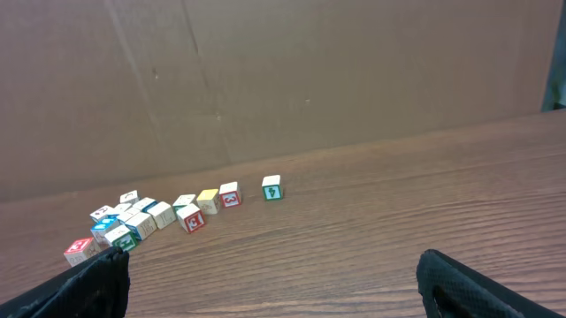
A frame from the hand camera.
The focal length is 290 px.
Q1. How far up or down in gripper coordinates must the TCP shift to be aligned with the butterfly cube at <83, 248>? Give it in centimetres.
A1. Down: 21.9 centimetres

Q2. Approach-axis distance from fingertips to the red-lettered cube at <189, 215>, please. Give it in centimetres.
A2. About 28.9 centimetres

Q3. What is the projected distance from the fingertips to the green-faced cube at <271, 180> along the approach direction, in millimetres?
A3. About 352 millimetres

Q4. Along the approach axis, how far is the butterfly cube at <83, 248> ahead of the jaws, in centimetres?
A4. About 24.5 centimetres

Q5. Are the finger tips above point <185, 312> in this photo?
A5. Yes

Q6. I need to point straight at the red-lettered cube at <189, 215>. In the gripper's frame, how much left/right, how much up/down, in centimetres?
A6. Left: 14.1 centimetres, then down: 19.0 centimetres

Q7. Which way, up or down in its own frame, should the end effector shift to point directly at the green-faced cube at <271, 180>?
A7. Down

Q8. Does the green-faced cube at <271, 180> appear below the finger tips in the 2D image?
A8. No

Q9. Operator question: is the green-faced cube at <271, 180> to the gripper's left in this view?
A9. Yes

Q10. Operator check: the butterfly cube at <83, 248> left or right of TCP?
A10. Left

